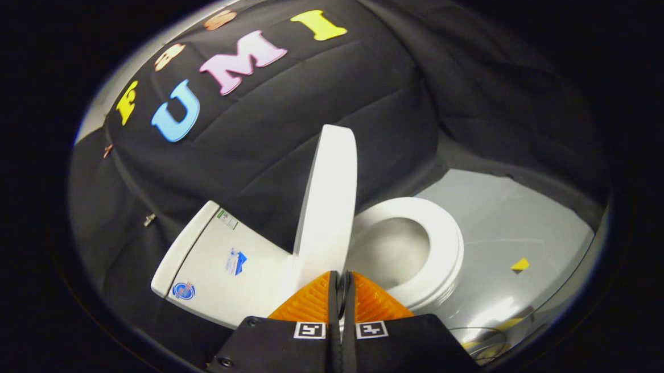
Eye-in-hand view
[request] Of pixel x=305, y=61 and pixel x=229, y=195, which sits deeper in the scene?
1) pixel x=229, y=195 2) pixel x=305, y=61
[reply] 1
[request] Quick one: pixel x=450, y=307 or pixel x=468, y=192, which is farther out from the camera?
1) pixel x=468, y=192 2) pixel x=450, y=307
[reply] 1
[request] What is the depth value of pixel x=226, y=293?
1) 25.8 centimetres 2) 61.4 centimetres 3) 16.7 centimetres 4) 39.8 centimetres
[reply] 1
[request] How much distance separates the camera from pixel x=243, y=72?
1) 56.9 centimetres 2) 112.9 centimetres 3) 80.1 centimetres
[reply] 1
[request] How far into the scene is pixel x=292, y=330, counting from the camera?
1) 12.0 centimetres 2) 25.4 centimetres 3) 5.6 centimetres
[reply] 3
